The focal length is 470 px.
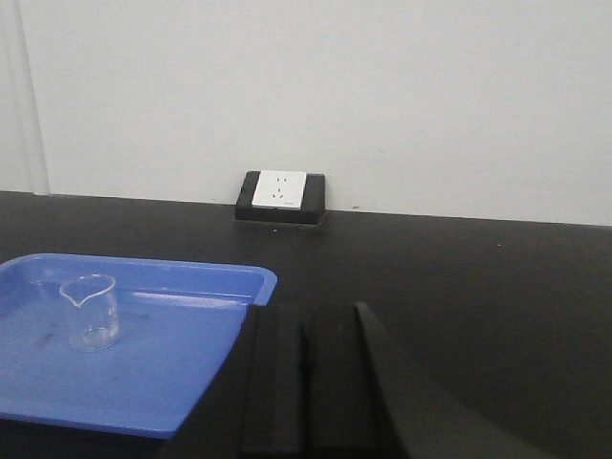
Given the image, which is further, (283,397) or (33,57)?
(33,57)

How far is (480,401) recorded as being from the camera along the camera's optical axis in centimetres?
38.3

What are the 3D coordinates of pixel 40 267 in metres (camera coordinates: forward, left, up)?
(0.579, 0.322, -0.064)

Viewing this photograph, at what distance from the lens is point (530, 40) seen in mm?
742

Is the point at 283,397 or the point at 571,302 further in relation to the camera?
the point at 571,302

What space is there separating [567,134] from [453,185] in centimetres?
19.1

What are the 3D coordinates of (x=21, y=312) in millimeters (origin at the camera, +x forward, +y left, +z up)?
(518, 308, -106)

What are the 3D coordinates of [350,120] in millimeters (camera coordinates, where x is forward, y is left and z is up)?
(828, -78, 166)

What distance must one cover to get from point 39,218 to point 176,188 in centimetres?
23.8

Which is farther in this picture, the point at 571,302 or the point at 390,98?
the point at 390,98

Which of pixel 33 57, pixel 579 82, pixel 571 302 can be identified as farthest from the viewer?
pixel 33 57

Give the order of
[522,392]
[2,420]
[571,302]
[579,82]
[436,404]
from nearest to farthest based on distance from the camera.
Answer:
1. [436,404]
2. [2,420]
3. [522,392]
4. [571,302]
5. [579,82]

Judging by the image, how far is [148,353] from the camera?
446mm

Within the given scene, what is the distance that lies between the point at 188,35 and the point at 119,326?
1.811 ft

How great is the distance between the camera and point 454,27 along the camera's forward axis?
2.482ft

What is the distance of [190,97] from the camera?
86.8 centimetres

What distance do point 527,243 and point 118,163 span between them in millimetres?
749

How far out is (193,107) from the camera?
0.87m

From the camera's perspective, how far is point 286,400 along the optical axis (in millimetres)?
82

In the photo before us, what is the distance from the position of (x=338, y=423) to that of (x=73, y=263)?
57.5 cm

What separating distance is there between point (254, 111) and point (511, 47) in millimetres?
434

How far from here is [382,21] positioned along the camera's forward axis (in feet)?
2.54

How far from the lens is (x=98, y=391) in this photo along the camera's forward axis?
0.39 meters
